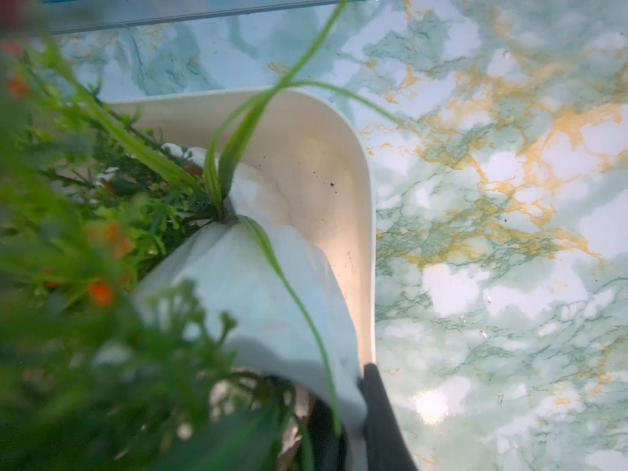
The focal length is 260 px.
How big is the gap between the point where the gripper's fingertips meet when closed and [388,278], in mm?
127

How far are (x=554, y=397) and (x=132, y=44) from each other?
0.440 m

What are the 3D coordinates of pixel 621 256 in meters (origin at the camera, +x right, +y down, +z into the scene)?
(0.253, 0.016, 0.191)

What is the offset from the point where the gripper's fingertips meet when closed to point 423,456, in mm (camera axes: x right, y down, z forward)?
(82, 126, 122)

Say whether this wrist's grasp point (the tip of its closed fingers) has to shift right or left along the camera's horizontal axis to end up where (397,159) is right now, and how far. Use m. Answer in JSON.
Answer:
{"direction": "right", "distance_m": 0.057}

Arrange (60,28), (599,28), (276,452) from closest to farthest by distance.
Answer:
(276,452) < (599,28) < (60,28)

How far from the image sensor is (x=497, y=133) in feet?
0.640

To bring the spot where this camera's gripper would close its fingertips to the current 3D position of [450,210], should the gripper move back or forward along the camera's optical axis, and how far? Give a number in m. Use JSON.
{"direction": "forward", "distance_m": 0.107}

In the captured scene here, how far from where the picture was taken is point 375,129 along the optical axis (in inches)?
8.02

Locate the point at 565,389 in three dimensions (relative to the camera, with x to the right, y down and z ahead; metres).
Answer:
(0.212, 0.121, 0.202)

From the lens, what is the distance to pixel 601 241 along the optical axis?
0.629 ft

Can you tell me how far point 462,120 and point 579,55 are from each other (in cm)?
10.5

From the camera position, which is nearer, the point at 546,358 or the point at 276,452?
the point at 276,452

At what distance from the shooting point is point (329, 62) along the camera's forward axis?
0.205 meters

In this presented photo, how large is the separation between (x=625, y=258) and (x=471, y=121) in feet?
0.546

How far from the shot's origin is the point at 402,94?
200 millimetres

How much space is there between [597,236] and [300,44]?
11.02 inches

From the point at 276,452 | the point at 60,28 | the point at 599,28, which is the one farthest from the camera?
the point at 60,28

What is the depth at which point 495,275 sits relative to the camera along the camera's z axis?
0.662ft

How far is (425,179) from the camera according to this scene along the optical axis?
20.3cm

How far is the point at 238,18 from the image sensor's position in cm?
21.3

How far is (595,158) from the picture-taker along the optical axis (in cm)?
18.8

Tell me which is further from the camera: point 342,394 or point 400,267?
point 400,267

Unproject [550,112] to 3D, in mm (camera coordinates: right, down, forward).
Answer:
(189, -92, 190)

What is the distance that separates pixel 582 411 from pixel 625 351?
60 mm

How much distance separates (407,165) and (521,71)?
0.113 meters

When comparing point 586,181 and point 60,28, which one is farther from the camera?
point 60,28
